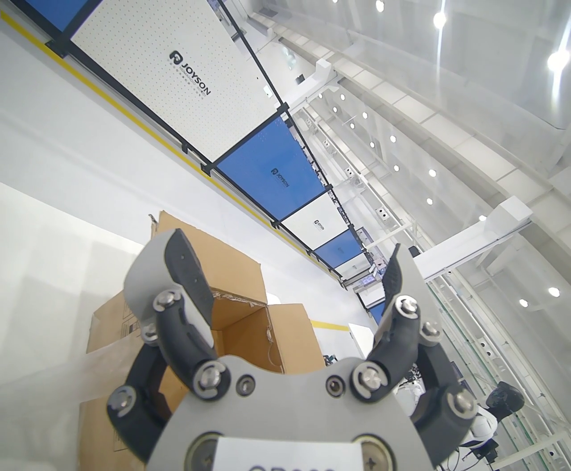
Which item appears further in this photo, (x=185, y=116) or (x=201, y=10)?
(x=185, y=116)

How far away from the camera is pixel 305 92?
22.256 feet

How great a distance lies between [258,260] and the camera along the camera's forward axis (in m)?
2.524

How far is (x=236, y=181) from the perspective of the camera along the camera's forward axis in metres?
2.760

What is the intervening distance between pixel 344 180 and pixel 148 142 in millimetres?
6880

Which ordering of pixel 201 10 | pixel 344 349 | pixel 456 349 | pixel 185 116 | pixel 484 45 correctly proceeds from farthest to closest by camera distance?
pixel 456 349
pixel 484 45
pixel 344 349
pixel 185 116
pixel 201 10

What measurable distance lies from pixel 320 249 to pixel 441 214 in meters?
5.891

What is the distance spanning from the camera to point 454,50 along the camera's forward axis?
5.369 m

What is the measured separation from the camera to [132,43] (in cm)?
149.0

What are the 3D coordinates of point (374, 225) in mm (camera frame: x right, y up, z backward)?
(3086, 387, -7907)

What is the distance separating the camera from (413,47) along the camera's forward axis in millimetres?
6051

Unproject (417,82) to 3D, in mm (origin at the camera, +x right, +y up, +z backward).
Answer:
(4180, 5126, -6768)

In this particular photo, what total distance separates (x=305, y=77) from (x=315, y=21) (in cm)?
182.6

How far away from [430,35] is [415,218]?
5691 mm

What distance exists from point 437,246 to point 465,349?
4132 millimetres

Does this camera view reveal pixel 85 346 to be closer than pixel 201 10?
Yes

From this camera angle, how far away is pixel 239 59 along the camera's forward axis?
1790 mm

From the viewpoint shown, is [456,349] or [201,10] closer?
[201,10]

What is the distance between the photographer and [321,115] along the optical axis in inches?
324.51

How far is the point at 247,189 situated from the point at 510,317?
9965 millimetres

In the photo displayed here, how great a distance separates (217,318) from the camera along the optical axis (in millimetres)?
498

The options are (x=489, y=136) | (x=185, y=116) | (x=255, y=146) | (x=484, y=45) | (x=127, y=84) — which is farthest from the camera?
(x=489, y=136)

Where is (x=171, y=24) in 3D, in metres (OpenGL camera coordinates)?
(-0.907, 1.599, -1.481)
